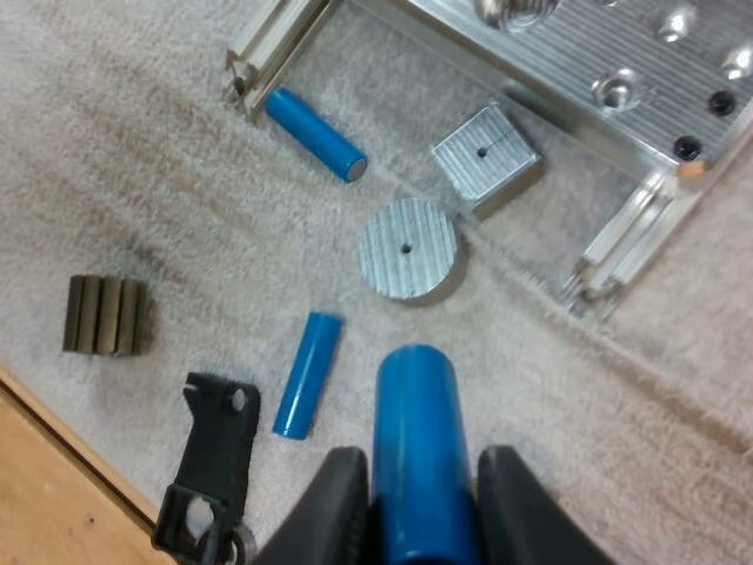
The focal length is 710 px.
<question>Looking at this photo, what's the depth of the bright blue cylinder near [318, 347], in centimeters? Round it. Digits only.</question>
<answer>36</answer>
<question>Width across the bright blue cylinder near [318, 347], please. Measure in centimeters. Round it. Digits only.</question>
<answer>2</answer>
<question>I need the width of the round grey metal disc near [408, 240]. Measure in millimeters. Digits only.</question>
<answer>48</answer>
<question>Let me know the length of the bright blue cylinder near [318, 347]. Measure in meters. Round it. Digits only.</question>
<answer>0.06</answer>
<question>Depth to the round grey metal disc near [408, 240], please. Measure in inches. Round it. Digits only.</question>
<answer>14</answer>
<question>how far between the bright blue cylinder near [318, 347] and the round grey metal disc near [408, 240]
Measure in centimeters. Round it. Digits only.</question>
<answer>7</answer>
